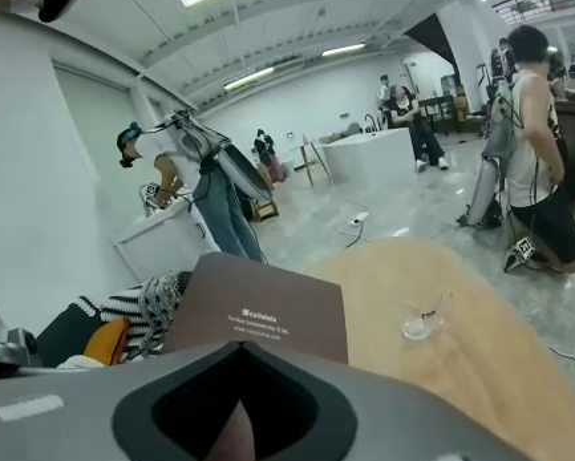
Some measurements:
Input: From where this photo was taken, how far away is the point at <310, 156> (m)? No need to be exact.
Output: 4.29 m
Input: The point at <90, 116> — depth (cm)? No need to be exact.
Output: 117 cm
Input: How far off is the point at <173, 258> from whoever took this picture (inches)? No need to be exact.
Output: 41 in
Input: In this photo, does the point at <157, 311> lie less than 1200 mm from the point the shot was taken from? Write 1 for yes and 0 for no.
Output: 1
